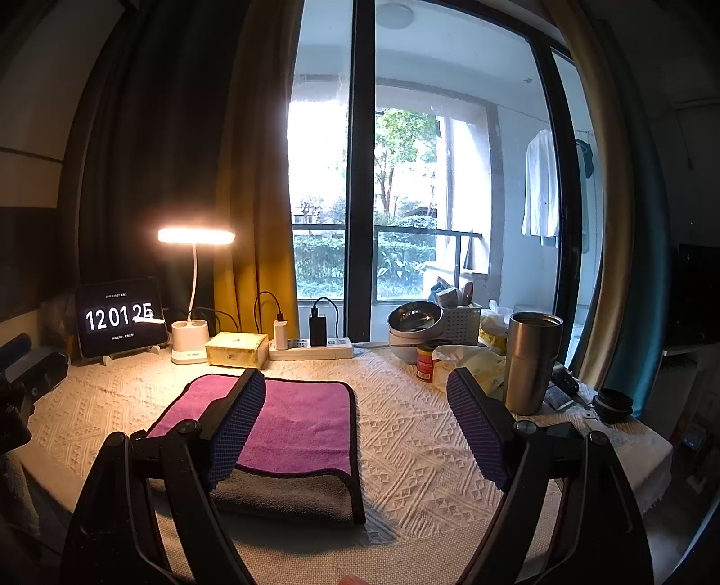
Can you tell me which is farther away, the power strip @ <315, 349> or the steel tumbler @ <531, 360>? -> Of the two, the power strip @ <315, 349> and the steel tumbler @ <531, 360>, the farther is the power strip.
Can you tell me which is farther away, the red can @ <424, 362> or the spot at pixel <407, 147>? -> Of the two, the red can @ <424, 362> and the spot at pixel <407, 147>, the farther is the spot at pixel <407, 147>.
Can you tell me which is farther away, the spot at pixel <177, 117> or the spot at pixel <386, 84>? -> Of the two, the spot at pixel <177, 117> and the spot at pixel <386, 84>, the farther is the spot at pixel <386, 84>.
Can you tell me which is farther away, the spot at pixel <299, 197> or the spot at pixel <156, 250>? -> Of the two, the spot at pixel <299, 197> and the spot at pixel <156, 250>, the farther is the spot at pixel <299, 197>.
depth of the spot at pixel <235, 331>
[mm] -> In this image, the depth of the spot at pixel <235, 331> is roughly 654 millimeters.
